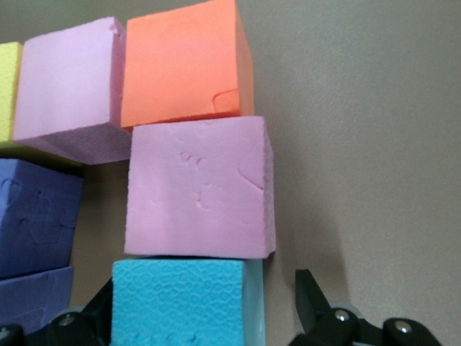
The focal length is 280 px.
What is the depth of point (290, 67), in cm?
18.7
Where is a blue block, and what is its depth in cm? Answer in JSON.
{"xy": [39, 196], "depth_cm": 16.1}
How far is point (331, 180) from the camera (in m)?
0.166
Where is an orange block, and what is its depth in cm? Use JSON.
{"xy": [189, 66], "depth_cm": 13.1}
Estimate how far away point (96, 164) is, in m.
0.202
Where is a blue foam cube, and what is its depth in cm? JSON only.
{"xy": [34, 298], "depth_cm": 15.6}
